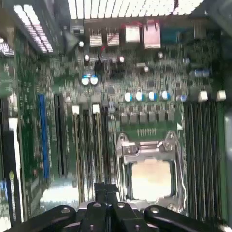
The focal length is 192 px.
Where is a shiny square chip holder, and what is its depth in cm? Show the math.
Pixel: (149, 169)
Edge pixels: (116, 174), (182, 171)
Size in the image = √((182 − 116)² + (174 − 171)²) = 66 px
Real size ≈ 7.5 cm
Depth = focal length × real size / size in the image = 192 × 7.5 / 66 = 21.8 cm
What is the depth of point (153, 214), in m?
0.100
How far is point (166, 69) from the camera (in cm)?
21.5
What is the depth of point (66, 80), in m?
0.212
